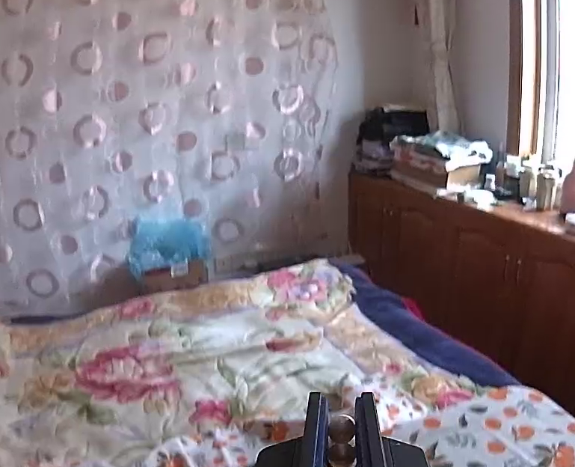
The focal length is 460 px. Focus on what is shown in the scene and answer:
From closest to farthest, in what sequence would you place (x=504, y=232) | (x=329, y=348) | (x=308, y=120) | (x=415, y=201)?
1. (x=329, y=348)
2. (x=504, y=232)
3. (x=415, y=201)
4. (x=308, y=120)

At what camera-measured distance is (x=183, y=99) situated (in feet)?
6.551

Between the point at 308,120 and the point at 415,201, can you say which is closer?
the point at 415,201

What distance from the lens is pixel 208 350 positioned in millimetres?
1185

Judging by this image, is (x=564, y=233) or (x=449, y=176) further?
(x=449, y=176)

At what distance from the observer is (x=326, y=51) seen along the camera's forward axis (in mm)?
2180

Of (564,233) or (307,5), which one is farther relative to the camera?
(307,5)

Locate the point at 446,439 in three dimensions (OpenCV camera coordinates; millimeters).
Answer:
(172, 223, 445)

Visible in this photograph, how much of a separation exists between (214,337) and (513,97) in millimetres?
1625

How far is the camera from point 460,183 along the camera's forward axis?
183.3cm

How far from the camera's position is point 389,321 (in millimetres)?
1308

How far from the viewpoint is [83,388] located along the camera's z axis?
101.9 cm

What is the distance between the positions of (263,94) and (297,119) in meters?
0.211

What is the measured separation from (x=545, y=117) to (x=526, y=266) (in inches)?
33.42

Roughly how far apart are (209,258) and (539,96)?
170.2 cm

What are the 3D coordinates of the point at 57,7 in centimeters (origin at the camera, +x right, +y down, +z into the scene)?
(-100.6, -99.7, 164.2)

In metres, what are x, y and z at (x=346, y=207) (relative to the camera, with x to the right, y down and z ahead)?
(0.310, -0.138, 2.429)

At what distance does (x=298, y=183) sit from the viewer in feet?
7.478

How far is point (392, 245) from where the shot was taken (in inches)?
84.47

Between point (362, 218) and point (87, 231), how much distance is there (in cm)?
135.3

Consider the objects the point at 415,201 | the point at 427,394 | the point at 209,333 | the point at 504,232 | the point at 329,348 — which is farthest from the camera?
the point at 415,201

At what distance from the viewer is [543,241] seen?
1349 mm

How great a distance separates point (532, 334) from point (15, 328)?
1.731m
